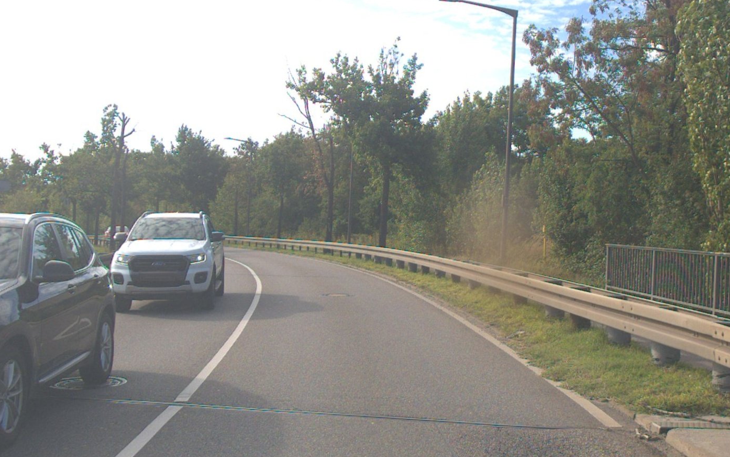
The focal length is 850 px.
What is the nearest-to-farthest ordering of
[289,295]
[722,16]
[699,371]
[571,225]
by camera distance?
1. [699,371]
2. [722,16]
3. [289,295]
4. [571,225]

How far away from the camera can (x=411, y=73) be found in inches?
1297

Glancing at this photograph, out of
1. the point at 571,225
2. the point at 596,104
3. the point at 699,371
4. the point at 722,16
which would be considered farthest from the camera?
the point at 571,225

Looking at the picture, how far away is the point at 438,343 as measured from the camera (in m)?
11.1

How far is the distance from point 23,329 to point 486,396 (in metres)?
3.94

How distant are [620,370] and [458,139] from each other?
3726 centimetres

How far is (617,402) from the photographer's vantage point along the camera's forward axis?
7.20 meters

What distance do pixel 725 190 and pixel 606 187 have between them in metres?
9.07

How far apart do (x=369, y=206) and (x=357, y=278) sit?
46.6m

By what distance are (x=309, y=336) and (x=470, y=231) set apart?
2986 centimetres

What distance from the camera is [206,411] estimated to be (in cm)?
728

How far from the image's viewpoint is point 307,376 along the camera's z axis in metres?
9.04

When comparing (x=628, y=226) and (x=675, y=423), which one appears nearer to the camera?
(x=675, y=423)

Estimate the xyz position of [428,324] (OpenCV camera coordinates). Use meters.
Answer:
(1.00, 1.44, 13.23)

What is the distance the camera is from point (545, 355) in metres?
9.47

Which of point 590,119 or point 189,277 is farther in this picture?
point 590,119

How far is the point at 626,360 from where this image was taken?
27.2ft

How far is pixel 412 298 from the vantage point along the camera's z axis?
18.0 metres

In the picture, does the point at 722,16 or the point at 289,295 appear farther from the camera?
the point at 289,295

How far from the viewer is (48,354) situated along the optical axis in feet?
22.8

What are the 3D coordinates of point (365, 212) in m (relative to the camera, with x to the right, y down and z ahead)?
(0.02, -1.32, 72.45)

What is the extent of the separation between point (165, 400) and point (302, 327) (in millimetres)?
5473

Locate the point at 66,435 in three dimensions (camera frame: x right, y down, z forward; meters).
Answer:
(-2.24, 1.49, 6.50)
